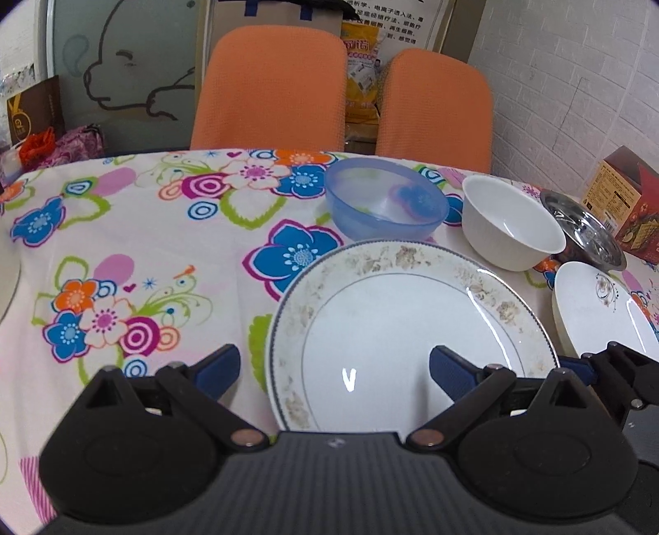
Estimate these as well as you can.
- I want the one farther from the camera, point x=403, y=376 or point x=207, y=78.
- Looks like point x=207, y=78.
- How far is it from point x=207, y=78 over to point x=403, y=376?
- It's about 775 millimetres.
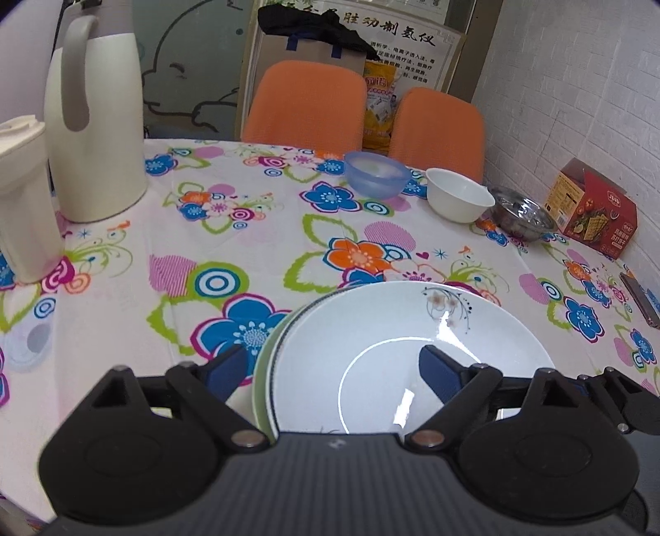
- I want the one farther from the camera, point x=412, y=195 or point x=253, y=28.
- Looks like point x=253, y=28.
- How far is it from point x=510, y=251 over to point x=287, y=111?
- It's about 771 millimetres.
